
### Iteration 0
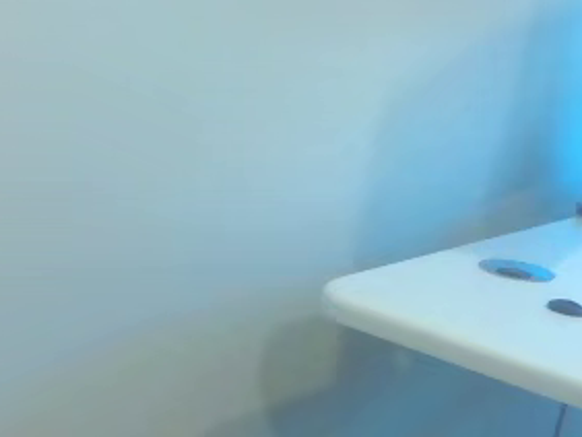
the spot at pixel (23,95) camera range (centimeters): 76
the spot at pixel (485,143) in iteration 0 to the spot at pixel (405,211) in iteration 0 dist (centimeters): 14
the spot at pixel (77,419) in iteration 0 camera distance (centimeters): 86

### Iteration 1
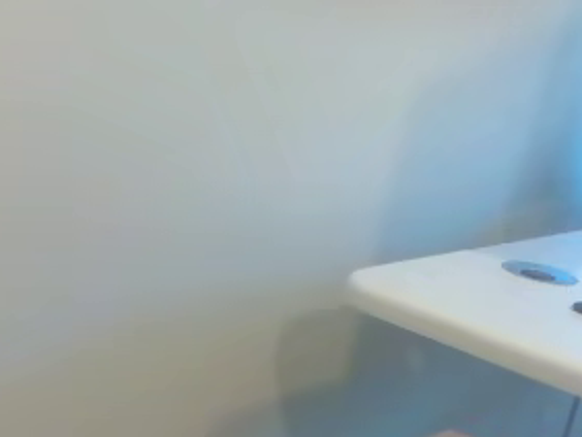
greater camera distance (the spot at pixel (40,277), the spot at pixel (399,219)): spot at pixel (399,219)
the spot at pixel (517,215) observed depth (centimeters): 129
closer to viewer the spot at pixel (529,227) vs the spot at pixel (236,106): spot at pixel (236,106)
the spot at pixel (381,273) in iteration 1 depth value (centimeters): 97
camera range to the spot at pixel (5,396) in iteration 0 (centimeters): 80
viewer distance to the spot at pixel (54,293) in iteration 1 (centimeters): 80
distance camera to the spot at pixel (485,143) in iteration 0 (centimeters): 124
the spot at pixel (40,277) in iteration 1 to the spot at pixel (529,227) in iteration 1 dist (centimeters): 67
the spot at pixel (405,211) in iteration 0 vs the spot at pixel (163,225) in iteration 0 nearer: spot at pixel (163,225) in iteration 0
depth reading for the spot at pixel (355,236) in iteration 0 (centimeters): 109
